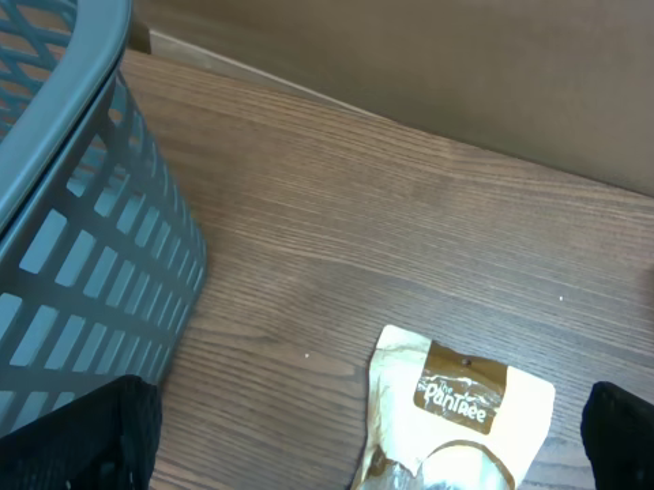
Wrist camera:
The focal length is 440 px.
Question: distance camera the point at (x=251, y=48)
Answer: Roughly 0.521 meters.

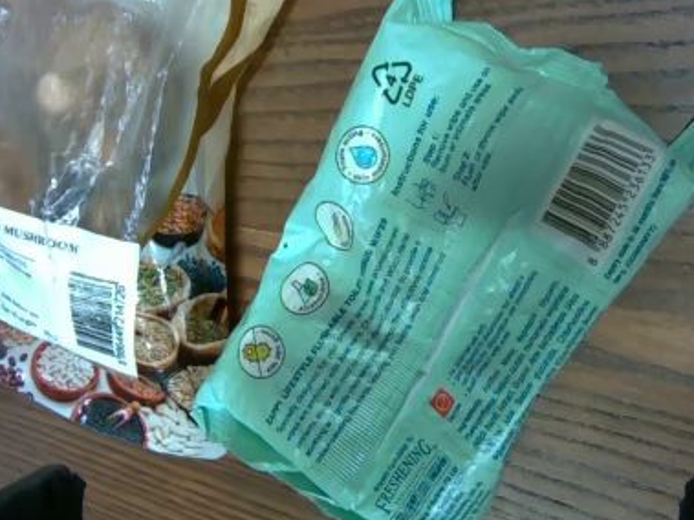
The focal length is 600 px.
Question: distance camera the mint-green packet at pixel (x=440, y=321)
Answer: Roughly 0.133 meters.

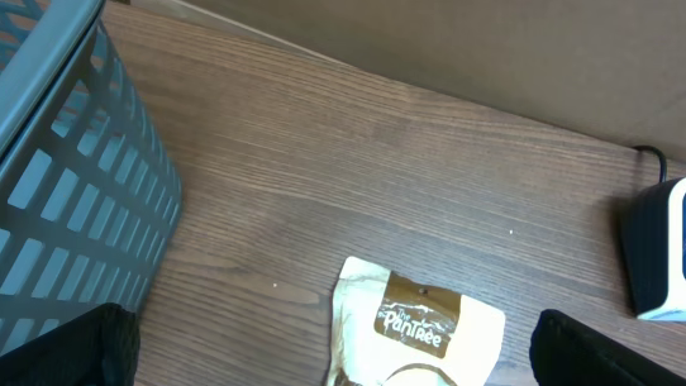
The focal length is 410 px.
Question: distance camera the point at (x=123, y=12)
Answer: Roughly 0.497 meters.

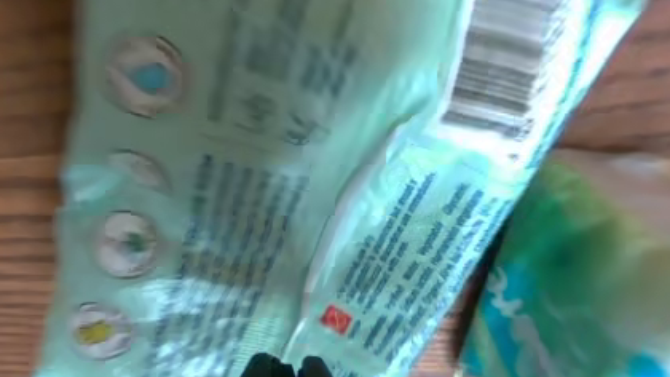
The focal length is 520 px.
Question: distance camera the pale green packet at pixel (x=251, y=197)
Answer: Roughly 0.087 meters.

